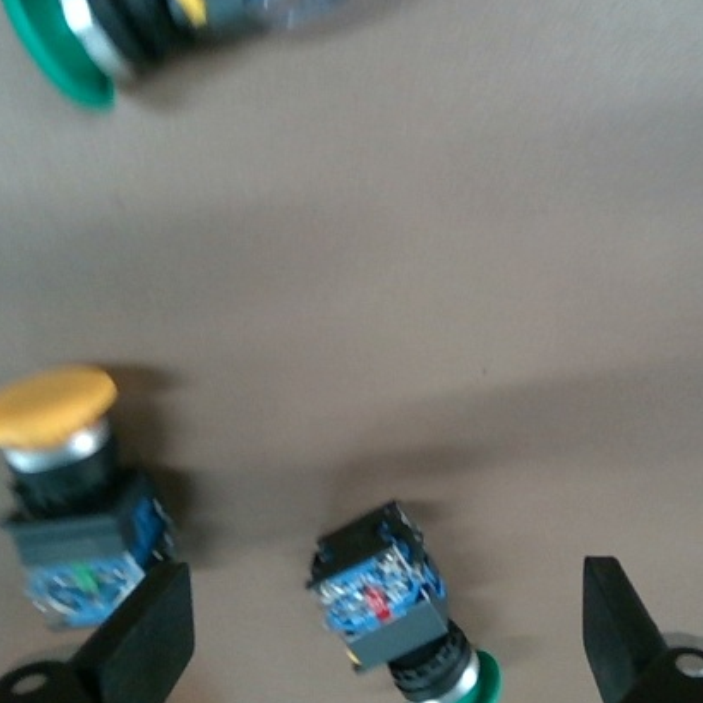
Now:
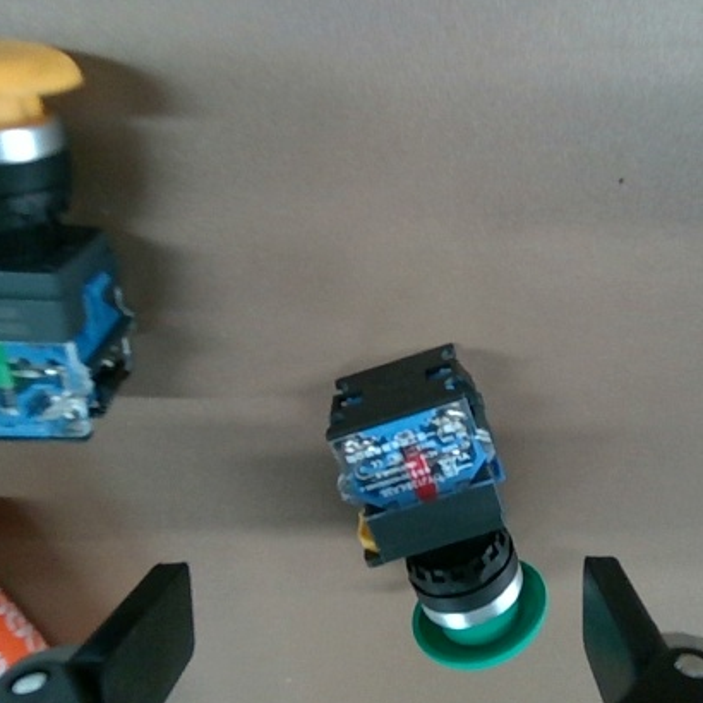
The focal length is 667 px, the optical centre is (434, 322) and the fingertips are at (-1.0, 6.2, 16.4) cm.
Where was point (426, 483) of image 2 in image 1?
[382, 611]
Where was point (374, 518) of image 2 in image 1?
[352, 641]
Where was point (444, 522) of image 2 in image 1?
[403, 635]
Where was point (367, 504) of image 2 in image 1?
[346, 631]
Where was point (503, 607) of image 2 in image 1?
[467, 688]
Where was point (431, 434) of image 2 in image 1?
[377, 575]
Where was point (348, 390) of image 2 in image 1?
[324, 547]
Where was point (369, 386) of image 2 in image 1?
[335, 543]
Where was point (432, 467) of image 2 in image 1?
[384, 598]
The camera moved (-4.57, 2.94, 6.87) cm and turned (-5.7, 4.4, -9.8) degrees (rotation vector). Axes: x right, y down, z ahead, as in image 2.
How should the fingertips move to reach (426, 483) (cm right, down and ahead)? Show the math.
In image 1: (382, 611)
Lens distortion: small
With the camera's turn undone = (382, 611) rotated by (5.7, -4.4, 9.8) degrees = (291, 521)
Shift in x = 291 - 426 = -135 px
Pixels from centre = 291 - 434 = -143 px
Depth = (focal length · move right - pixels from centre · move ahead) / shift = (667 · (-4.57) - (-143) · 6.87) / (-135) = (-3048.19 - (-982.41)) / (-135) = -2065.78 / (-135) = 15.3 cm
Right of the camera = (x - centre x) · depth / focal length = (426 - 434) · 15.3 / 667 = -0.2 cm
Down from the camera = (y - centre y) · depth / focal length = (483 - 322) · 15.3 / 667 = 3.7 cm
Offset = (right, down, depth) - fingertips = (-0.2, 3.7, 15.3) - (-1.0, 6.2, 16.4) = (0.8, -2.5, -1.1) cm
Would the fingertips close on that exact spot? no
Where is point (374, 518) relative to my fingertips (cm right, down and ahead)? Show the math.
In image 1: (352, 641)
Lens distortion: small
With the camera's turn undone = (352, 641) rotated by (5.7, -4.4, 9.8) degrees = (257, 545)
Shift in x = 257 - 374 = -117 px
Pixels from centre = 257 - 434 = -177 px
Depth = (focal length · move right - pixels from centre · move ahead) / shift = (667 · (-4.57) - (-177) · 6.87) / (-117) = (-3048.19 - (-1215.99)) / (-117) = -1832.2 / (-117) = 15.7 cm
Right of the camera = (x - centre x) · depth / focal length = (374 - 434) · 15.7 / 667 = -1.4 cm
Down from the camera = (y - centre y) · depth / focal length = (518 - 322) · 15.7 / 667 = 4.6 cm
Offset = (right, down, depth) - fingertips = (-1.4, 4.6, 15.7) - (-1.0, 6.2, 16.4) = (-0.4, -1.6, -0.7) cm
Would the fingertips close on that exact spot? maybe
